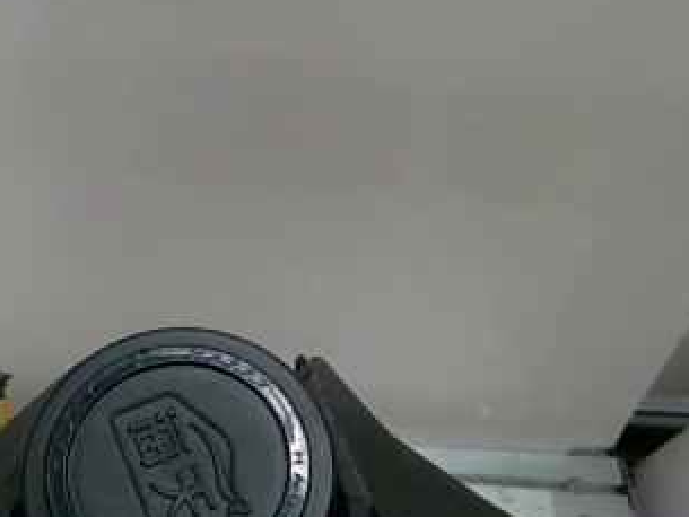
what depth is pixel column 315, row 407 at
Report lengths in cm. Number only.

10.0

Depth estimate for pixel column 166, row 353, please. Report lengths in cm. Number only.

10.1

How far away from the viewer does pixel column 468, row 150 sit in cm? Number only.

46.1

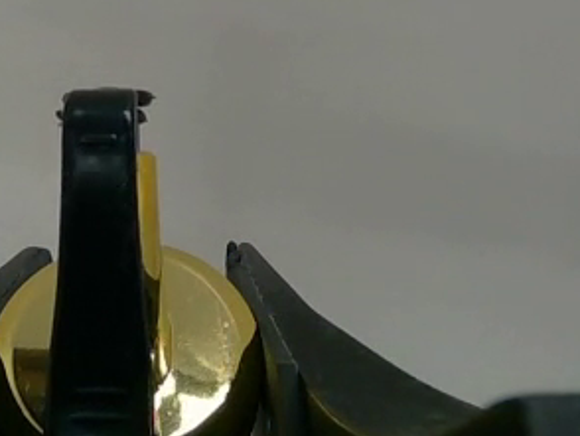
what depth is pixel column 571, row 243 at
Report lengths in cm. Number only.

45.3

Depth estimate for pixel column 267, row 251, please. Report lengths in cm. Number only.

48.9

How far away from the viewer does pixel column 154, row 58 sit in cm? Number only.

39.5

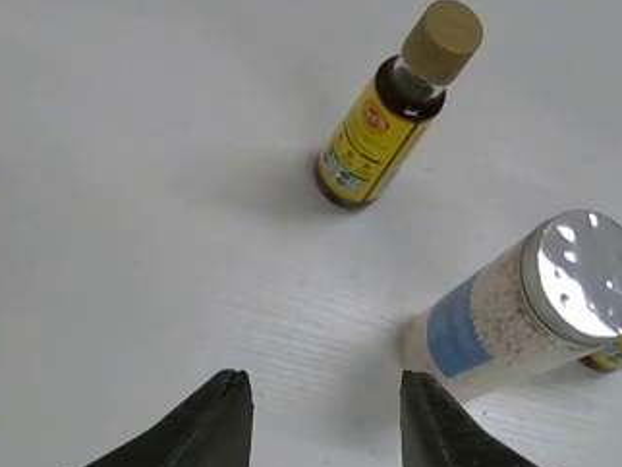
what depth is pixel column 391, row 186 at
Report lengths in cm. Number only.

47.1

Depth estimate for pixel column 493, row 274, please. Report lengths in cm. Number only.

33.5

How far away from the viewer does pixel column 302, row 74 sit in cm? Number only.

48.4

